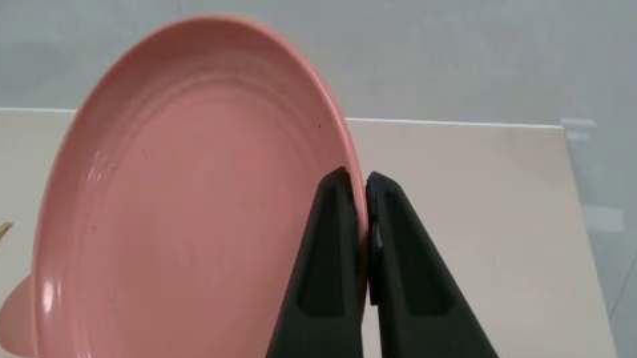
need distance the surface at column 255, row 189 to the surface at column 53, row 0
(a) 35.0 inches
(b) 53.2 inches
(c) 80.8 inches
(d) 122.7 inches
a
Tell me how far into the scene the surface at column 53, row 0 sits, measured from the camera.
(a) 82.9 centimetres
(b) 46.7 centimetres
a
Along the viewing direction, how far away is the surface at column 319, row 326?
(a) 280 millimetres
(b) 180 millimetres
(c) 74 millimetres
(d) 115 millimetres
c
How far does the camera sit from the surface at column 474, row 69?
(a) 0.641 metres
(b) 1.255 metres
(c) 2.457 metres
a
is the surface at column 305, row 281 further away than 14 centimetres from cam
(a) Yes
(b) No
b
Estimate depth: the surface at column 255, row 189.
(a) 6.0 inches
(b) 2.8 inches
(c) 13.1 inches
a
